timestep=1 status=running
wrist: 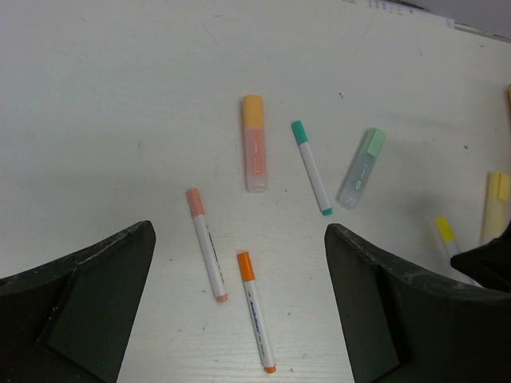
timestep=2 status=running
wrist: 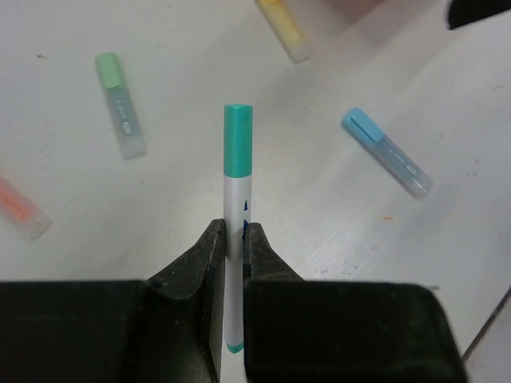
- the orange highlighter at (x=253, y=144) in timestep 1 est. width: 25 mm
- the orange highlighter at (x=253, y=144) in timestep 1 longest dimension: 117 mm
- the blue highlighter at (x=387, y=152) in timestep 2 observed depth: 333 mm
